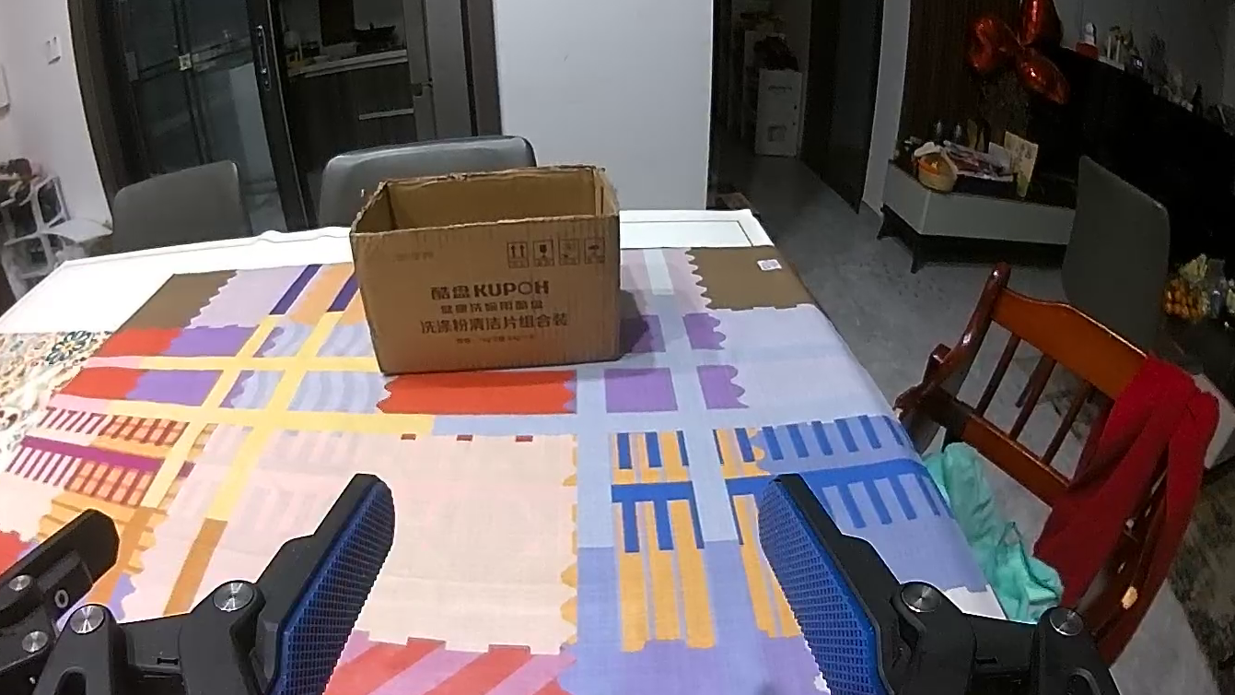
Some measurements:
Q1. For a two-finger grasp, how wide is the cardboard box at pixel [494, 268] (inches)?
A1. 9.1 in

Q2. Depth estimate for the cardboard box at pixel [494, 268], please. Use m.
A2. 0.483 m

